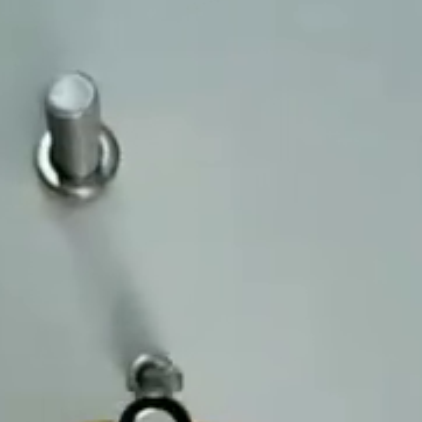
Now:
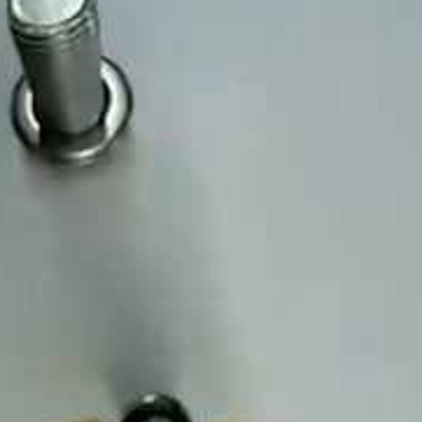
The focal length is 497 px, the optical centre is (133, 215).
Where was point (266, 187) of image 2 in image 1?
[219, 208]
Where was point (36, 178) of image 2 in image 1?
[48, 211]
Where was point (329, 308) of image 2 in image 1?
[271, 293]
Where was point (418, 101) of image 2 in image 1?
[337, 134]
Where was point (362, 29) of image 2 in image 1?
[291, 81]
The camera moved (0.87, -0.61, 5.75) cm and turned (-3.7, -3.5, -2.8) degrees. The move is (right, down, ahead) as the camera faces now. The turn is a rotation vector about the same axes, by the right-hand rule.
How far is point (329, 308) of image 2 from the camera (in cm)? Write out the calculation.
Same point in image 1: (271, 293)
Lens distortion: too large to triangulate
Depth by eye ≈ 14.4 cm
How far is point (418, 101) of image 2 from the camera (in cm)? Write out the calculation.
Same point in image 1: (337, 134)
Lens distortion: too large to triangulate
Depth by eye ≈ 16.4 cm
